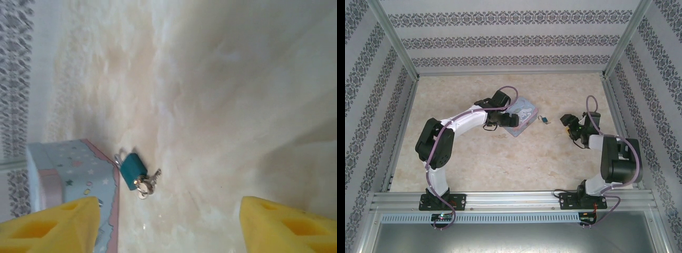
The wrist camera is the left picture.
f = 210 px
Measured at the fingertips, my distance to the padlock near (131, 168) is 10.0 cm.
To line the gripper up with the silvery key near (148, 181), it needs to move 1.7 cm left.
The forward distance from the fingertips along the gripper's axis to the silvery key near (148, 181) is 7.3 cm.
